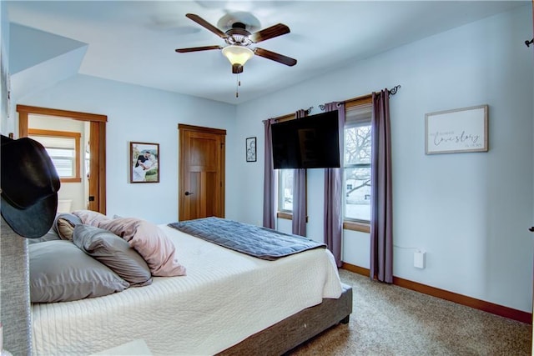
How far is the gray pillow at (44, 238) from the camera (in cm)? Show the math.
Endpoints: (28, 242), (60, 237)
Actual size ≈ 23.1 cm
Size in pixels = √((60 − 28)² + (242 − 237)²) = 32 px
Focal length ≈ 270 px
Depth = focal length × actual size ÷ size in pixels = 270 × 23.1 ÷ 32 = 194.9 cm
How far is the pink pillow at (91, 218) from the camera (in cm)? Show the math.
Endpoints: (73, 212), (108, 221)
Actual size ≈ 29.8 cm
Size in pixels = √((108 − 73)² + (221 − 212)²) = 36 px
Depth = focal length × actual size ÷ size in pixels = 270 × 29.8 ÷ 36 = 223.5 cm
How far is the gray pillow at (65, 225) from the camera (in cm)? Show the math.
Endpoints: (73, 214), (59, 238)
Actual size ≈ 20.7 cm
Size in pixels = √((73 − 59)² + (238 − 214)²) = 28 px
Depth = focal length × actual size ÷ size in pixels = 270 × 20.7 ÷ 28 = 199.6 cm
